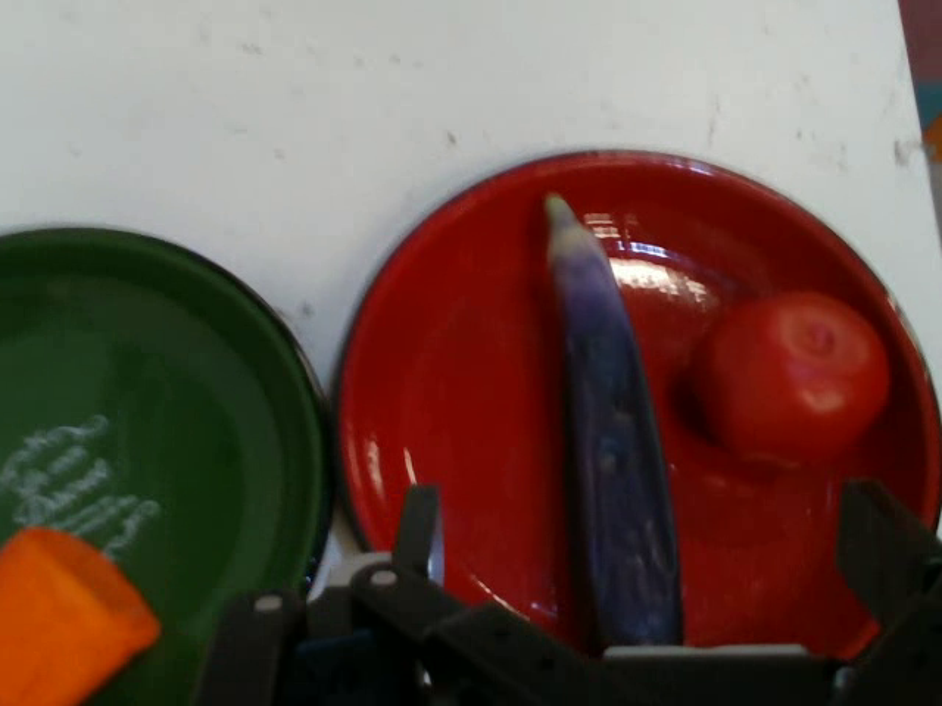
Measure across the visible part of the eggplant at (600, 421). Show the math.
True size ~ 3.6 cm
Edge pixels: (566, 424), (654, 417)
Size in the image = sqrt((654 - 566)**2 + (424 - 417)**2) = 88 px
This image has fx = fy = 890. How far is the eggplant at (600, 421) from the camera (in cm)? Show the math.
Depth = focal length * true size / size in the image = 890 * 3.6 / 88 = 36.4 cm
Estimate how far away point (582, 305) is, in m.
0.370
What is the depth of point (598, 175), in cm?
39.5
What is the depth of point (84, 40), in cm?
44.8
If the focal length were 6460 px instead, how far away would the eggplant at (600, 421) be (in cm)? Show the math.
Depth = focal length * true size / size in the image = 6460 * 3.6 / 88 = 264.3 cm
